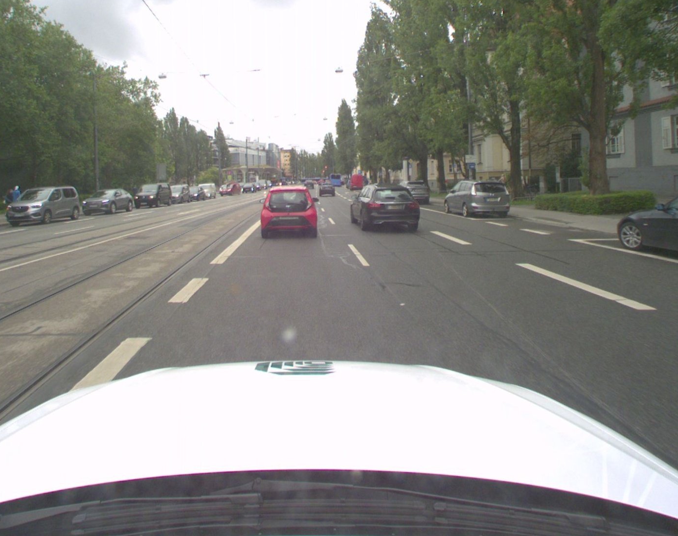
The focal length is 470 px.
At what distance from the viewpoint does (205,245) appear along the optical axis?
38.5ft

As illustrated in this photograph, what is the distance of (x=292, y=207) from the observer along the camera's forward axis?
12835 mm

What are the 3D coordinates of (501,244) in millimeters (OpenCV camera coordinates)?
(3834, -633, 12002)

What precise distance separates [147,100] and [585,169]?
64113 millimetres

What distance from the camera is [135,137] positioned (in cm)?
6279

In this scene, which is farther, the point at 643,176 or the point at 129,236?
the point at 643,176

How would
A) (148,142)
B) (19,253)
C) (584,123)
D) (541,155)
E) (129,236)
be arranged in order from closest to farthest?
(19,253)
(129,236)
(584,123)
(541,155)
(148,142)

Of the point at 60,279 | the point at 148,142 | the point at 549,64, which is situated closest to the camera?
the point at 60,279

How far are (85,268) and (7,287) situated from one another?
5.53ft

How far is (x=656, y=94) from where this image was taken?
2710cm

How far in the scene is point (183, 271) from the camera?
8282 millimetres

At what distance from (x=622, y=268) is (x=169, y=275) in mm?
7775

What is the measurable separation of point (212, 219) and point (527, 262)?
14.9 meters

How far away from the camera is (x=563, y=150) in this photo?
4451cm

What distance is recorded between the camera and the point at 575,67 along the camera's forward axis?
2005 centimetres

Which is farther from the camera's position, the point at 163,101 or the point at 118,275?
the point at 163,101

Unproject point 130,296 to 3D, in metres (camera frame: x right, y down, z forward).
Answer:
(-2.90, 0.39, 6.44)

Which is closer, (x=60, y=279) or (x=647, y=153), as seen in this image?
(x=60, y=279)

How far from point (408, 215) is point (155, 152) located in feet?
204

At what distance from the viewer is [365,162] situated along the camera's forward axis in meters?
79.0

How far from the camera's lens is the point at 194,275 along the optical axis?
7827 millimetres

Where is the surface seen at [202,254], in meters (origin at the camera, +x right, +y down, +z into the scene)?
(-3.08, -0.30, 10.46)

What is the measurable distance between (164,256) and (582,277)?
777 centimetres
